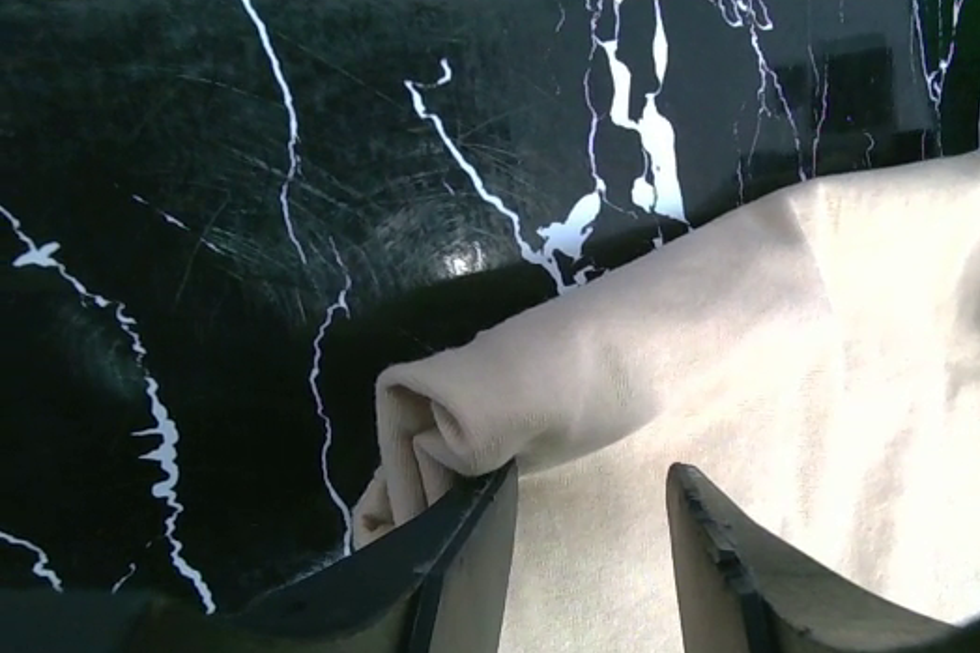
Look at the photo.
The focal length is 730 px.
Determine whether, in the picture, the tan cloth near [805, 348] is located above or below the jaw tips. above
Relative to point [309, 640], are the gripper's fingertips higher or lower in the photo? higher
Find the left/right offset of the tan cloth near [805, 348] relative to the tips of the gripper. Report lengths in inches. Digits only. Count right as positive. 2.3
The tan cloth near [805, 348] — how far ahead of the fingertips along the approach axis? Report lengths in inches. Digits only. 2.1
